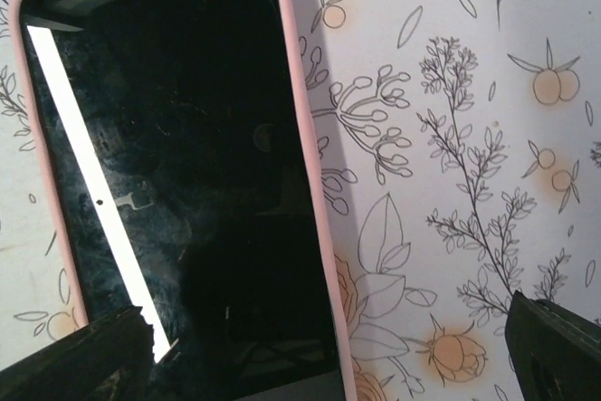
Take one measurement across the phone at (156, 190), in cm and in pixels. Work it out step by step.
Real size: about 8.3 cm
Edges: (52, 209), (319, 162)
Apparent size = sqrt((319 - 52)^2 + (209 - 162)^2) = 271 px
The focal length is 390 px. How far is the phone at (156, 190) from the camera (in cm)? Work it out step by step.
Depth = focal length * real size / apparent size = 390 * 8.3 / 271 = 11.9 cm
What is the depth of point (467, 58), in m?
0.119
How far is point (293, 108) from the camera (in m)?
0.117
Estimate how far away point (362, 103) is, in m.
0.120
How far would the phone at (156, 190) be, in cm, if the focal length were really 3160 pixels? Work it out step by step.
Depth = focal length * real size / apparent size = 3160 * 8.3 / 271 = 96.8 cm
